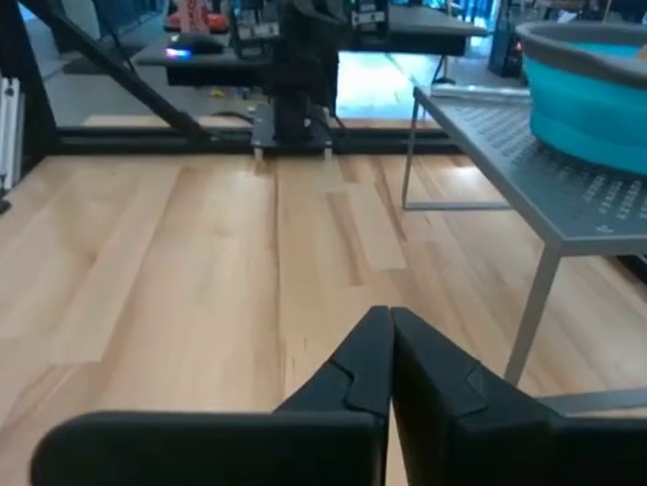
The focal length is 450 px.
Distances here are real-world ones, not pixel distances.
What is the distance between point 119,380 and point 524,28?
1.340 feet

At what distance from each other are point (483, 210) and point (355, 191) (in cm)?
17.4

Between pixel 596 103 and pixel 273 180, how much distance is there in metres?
0.440

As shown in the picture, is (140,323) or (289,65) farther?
(289,65)

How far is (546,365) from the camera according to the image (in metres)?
0.358

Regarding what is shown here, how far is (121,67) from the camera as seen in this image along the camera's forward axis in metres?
0.633

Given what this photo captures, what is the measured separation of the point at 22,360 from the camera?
1.171 feet

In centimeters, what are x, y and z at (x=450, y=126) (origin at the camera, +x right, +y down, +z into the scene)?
(11.5, -10.4, 39.5)

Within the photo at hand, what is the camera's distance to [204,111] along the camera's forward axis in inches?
34.79

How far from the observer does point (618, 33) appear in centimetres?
37.0

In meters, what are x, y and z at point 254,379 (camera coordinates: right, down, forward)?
(-0.052, 0.104, 0.344)

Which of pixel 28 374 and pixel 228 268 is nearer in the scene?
pixel 28 374

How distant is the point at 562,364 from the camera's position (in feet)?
1.181

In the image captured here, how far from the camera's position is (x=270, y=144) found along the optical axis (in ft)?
2.239

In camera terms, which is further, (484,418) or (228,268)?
(228,268)

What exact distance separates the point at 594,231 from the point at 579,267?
0.892 feet

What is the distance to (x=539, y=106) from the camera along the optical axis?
32.3 cm

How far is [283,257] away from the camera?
47.8cm

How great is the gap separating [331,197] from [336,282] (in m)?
0.180

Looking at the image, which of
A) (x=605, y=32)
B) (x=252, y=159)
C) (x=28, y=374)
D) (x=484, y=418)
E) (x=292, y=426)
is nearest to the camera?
(x=292, y=426)

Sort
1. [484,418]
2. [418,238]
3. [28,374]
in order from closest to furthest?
[484,418], [28,374], [418,238]

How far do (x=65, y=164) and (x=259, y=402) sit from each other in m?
0.518

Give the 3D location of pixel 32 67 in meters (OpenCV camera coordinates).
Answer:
(-0.390, -0.235, 0.623)
